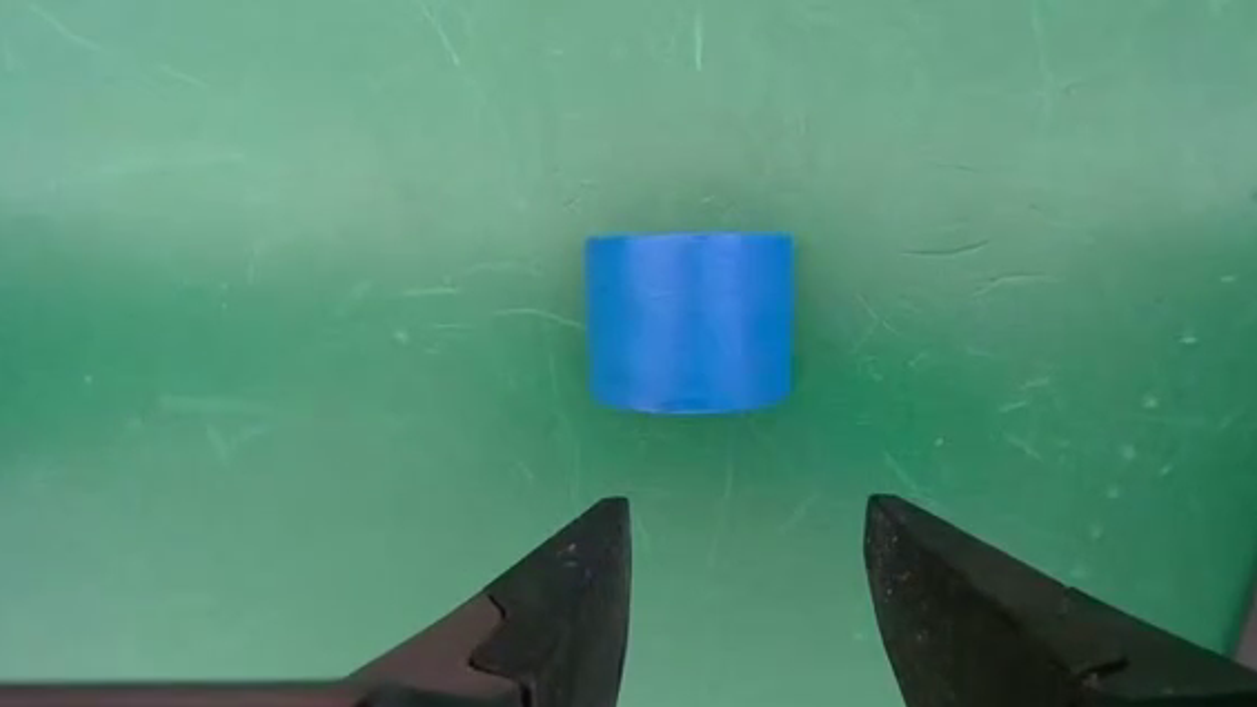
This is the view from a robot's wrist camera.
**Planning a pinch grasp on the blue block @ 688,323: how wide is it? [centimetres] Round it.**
roughly 3 cm

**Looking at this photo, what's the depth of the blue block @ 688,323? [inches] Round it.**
roughly 4 in

